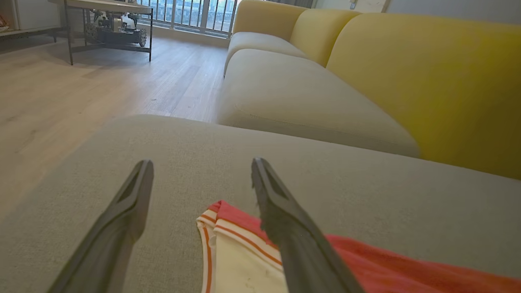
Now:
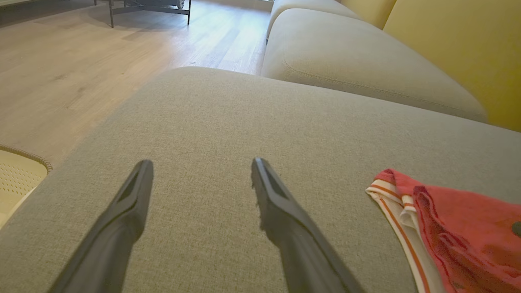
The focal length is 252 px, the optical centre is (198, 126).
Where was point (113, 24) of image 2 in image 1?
[72, 61]
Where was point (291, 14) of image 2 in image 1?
[243, 55]
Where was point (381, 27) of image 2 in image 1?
[324, 65]
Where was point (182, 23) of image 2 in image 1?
[144, 60]
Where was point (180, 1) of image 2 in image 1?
[142, 39]
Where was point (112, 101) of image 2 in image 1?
[67, 144]
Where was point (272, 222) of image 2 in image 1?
on the gripper
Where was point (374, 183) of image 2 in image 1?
hidden
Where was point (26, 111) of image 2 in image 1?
out of view
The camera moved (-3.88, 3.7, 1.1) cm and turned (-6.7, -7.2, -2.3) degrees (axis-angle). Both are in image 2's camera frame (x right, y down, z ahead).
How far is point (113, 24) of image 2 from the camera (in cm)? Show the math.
In image 1: (72, 61)
Lens distortion: small
With the camera's turn undone = (72, 61) rotated by (6.7, 7.2, 2.3) degrees = (109, 28)
Shift in x = 109 − 113 = -4 px, too small to triangulate
Estimated depth ≈ 194.1 cm
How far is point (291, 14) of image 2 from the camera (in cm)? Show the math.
In image 1: (243, 55)
Lens distortion: small
With the camera's turn undone = (243, 55) rotated by (6.7, 7.2, 2.3) degrees = (283, 22)
Shift in x = 283 − 291 = -8 px, too small to triangulate
Estimated depth ≈ 124.6 cm
